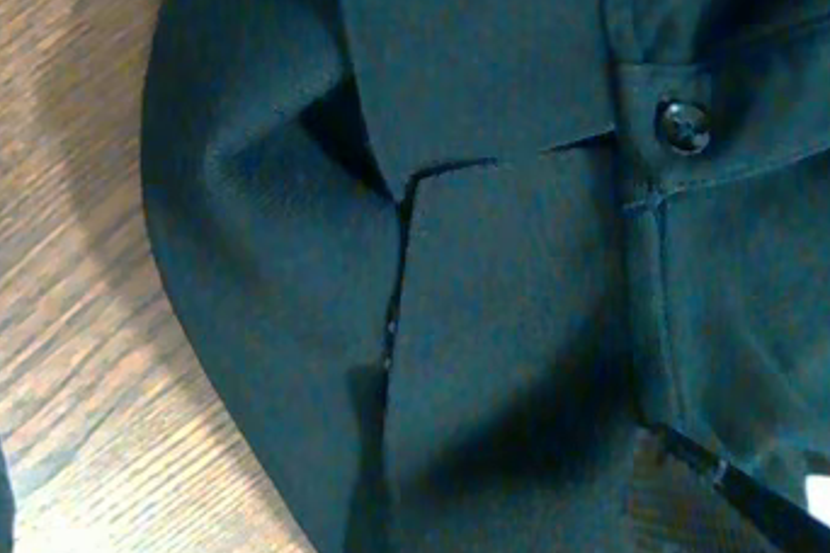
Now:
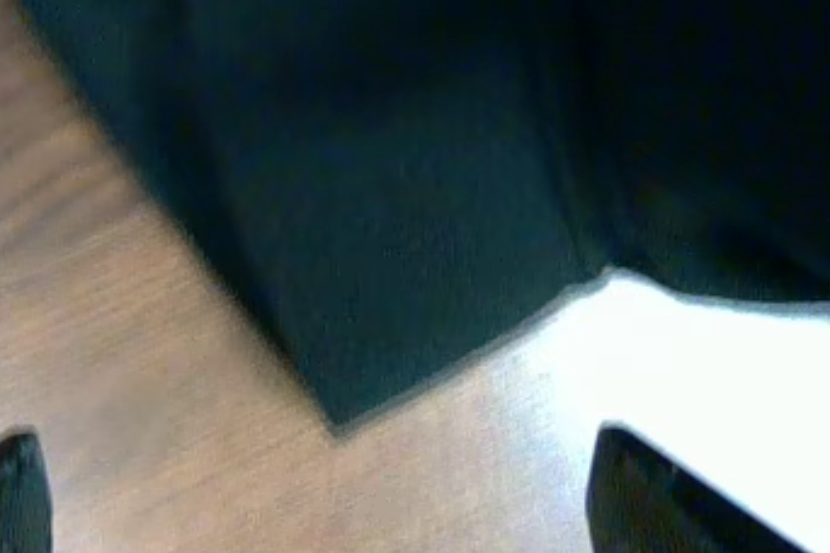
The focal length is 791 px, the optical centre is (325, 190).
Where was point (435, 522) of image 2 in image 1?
out of view
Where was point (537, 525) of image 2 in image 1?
out of view
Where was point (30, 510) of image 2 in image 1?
on the gripper
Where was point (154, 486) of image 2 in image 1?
out of view
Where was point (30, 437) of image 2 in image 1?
on the gripper
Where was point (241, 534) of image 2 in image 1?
out of view
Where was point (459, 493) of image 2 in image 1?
out of view
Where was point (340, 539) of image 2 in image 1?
out of view
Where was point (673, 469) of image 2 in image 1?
on the gripper
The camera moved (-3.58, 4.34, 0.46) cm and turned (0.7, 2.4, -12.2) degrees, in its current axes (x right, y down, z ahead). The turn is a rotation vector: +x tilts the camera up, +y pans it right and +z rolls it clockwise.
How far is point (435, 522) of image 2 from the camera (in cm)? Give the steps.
Match in image 1: out of view, so can't triangulate
Depth ≈ 18.9 cm
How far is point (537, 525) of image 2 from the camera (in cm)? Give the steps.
Match in image 1: out of view, so can't triangulate
Depth ≈ 19.6 cm
